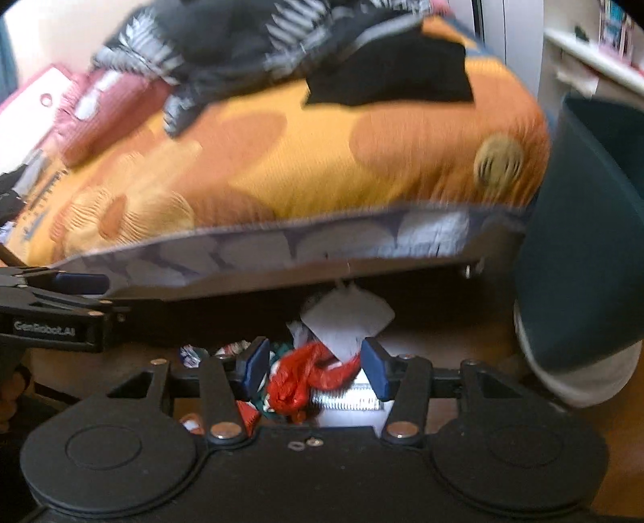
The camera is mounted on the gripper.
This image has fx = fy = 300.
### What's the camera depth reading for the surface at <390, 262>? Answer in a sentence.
The z-distance from the camera to the surface at <390, 262> is 40.8cm.

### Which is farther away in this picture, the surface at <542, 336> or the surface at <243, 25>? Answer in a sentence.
When the surface at <542, 336> and the surface at <243, 25> are compared by camera distance, the farther is the surface at <243, 25>.

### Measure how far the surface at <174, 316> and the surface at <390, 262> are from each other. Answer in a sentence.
The distance of the surface at <174, 316> from the surface at <390, 262> is about 59.1cm.

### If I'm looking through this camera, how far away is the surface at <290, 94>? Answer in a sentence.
Measured from the camera, the surface at <290, 94> is 37.7cm away.

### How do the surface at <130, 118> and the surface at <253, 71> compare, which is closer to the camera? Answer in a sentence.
Checking the surface at <130, 118> against the surface at <253, 71>, the one with less depth is the surface at <253, 71>.

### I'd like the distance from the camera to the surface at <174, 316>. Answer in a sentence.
Looking through the camera, the surface at <174, 316> is about 73.1cm away.

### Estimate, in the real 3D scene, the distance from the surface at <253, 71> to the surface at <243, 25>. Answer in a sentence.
As the crow flies, the surface at <253, 71> to the surface at <243, 25> is 10.8cm.

